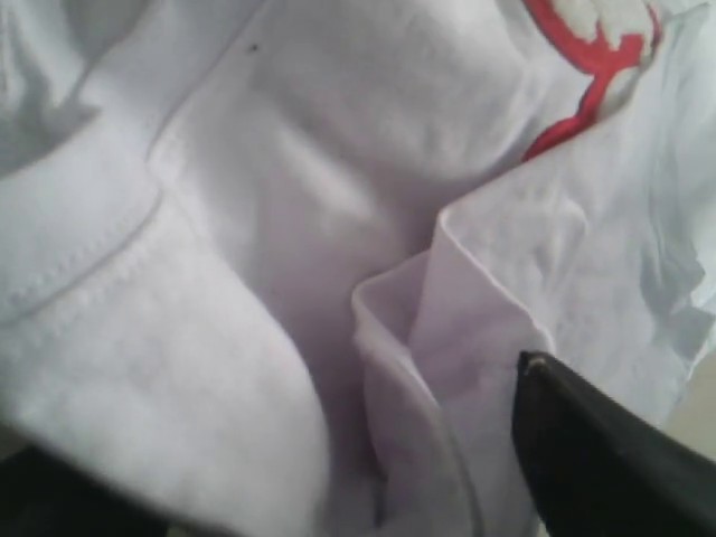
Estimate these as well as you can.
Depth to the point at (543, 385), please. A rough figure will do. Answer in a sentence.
The estimated depth of the point at (543, 385) from the camera is 4 inches.

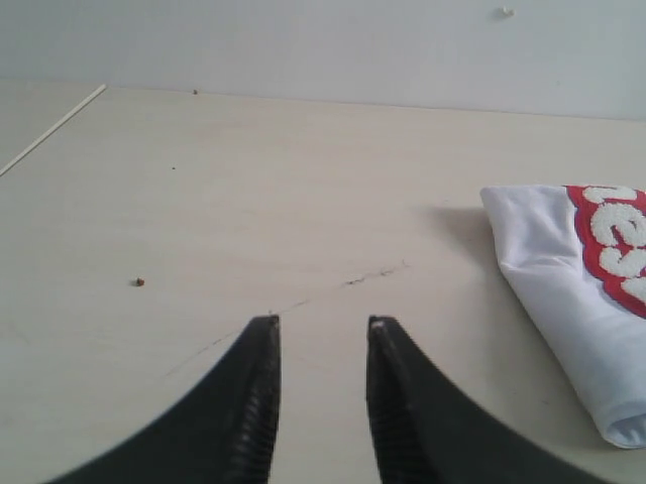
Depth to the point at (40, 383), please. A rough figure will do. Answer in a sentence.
The estimated depth of the point at (40, 383) from the camera is 12 inches.

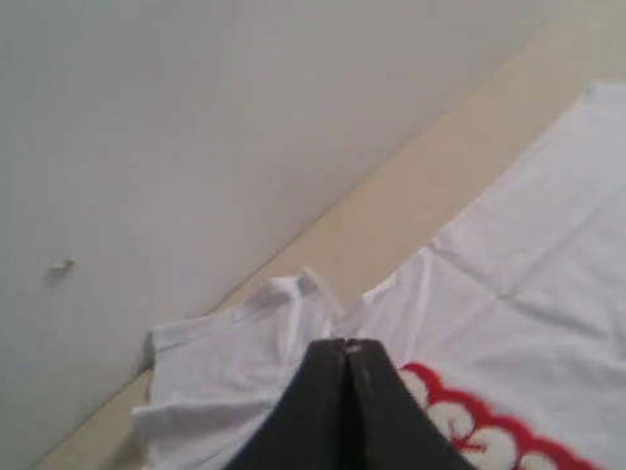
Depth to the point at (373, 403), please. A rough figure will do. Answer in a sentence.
The estimated depth of the point at (373, 403) from the camera is 4 inches.

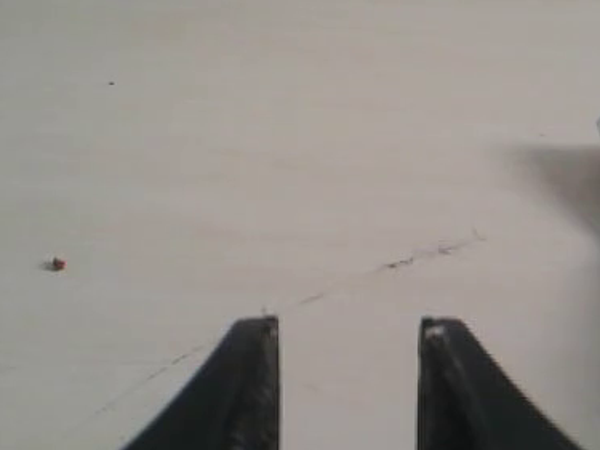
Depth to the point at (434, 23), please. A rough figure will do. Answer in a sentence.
The estimated depth of the point at (434, 23) from the camera is 23 inches.

